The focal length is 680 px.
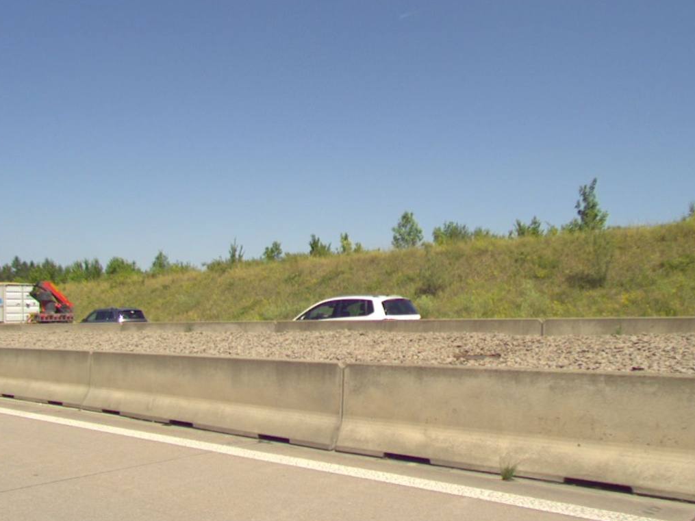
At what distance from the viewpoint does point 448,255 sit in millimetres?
41768

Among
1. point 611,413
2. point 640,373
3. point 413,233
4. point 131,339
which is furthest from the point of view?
point 413,233

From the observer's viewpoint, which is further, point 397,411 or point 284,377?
point 284,377

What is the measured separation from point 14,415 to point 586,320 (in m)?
9.39

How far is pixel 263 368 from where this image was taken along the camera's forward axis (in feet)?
29.2

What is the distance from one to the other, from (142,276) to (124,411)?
205 feet

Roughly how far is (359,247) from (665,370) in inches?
1750

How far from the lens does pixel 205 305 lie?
2029 inches

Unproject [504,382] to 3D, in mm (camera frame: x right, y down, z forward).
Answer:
(1561, 1179, 6776)

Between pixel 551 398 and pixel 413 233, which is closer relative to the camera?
pixel 551 398

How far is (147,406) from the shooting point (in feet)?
34.2

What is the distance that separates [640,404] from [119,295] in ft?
205

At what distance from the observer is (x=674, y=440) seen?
577cm

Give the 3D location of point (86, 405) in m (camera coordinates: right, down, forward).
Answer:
(-4.51, 2.44, 11.51)

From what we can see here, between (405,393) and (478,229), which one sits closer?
(405,393)

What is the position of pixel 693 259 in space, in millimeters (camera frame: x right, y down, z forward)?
(15601, 1, 31576)

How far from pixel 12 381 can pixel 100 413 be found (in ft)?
12.3

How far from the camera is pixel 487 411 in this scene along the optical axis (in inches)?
268

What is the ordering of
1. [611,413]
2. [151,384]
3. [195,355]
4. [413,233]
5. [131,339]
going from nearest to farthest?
1. [611,413]
2. [151,384]
3. [195,355]
4. [131,339]
5. [413,233]

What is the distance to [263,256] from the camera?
61.3m

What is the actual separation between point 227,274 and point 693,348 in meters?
49.6

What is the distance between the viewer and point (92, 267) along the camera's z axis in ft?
255

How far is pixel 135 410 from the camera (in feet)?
34.6
